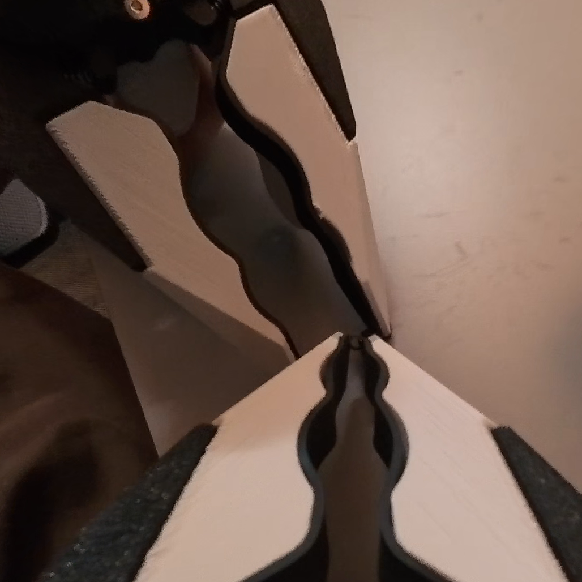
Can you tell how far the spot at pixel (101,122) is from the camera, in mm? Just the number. 137
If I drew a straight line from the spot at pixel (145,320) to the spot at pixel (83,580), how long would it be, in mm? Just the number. 158
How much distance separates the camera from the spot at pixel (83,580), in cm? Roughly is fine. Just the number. 6
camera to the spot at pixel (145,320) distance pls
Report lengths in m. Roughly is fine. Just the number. 0.22
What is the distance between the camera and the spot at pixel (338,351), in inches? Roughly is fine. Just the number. 5
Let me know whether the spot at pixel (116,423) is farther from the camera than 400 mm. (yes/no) No
